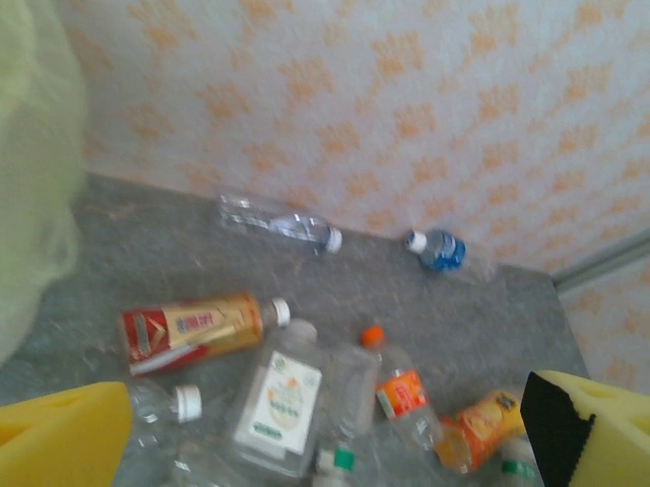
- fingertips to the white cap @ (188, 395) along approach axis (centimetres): 21
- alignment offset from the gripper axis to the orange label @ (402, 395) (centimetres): 9 right; 30 down
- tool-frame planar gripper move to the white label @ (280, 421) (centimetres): 4 left; 26 down
